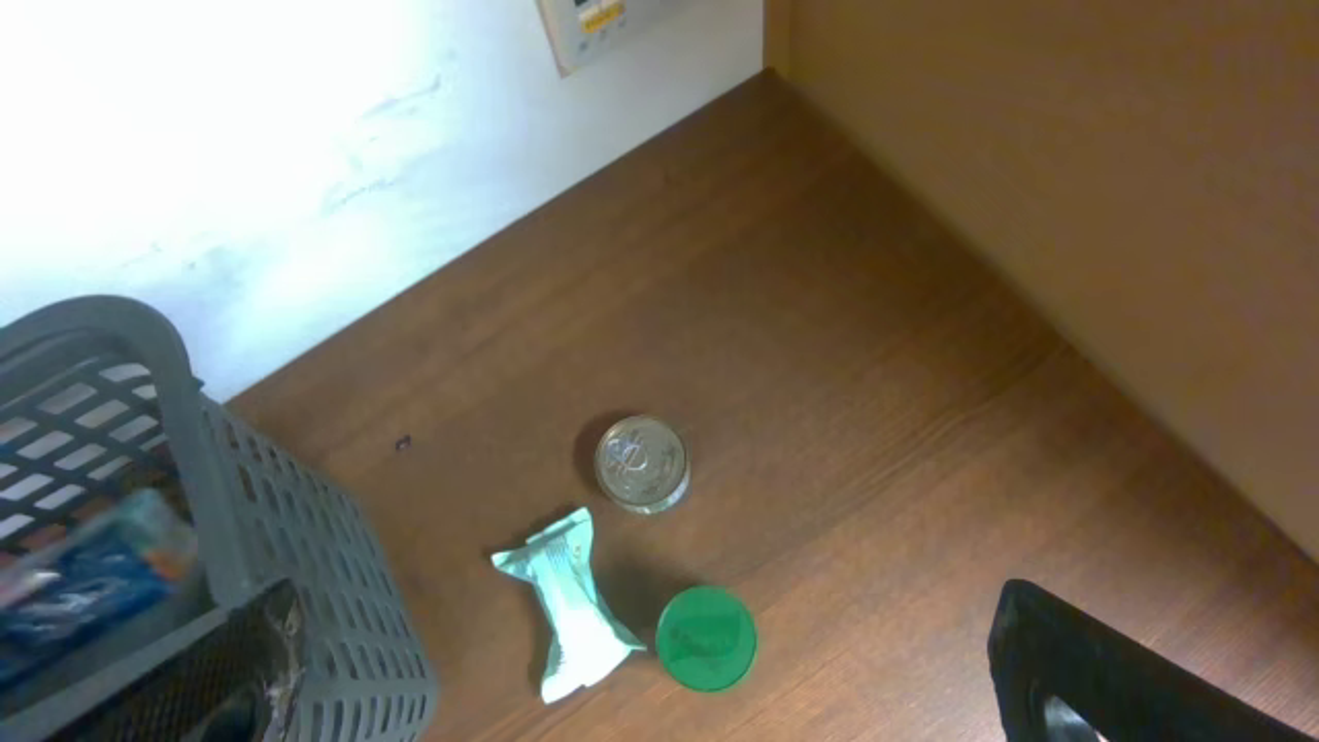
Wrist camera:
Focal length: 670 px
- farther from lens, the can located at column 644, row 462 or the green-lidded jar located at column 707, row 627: The can
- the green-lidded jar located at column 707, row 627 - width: 6.4 centimeters
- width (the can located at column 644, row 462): 7.5 centimeters
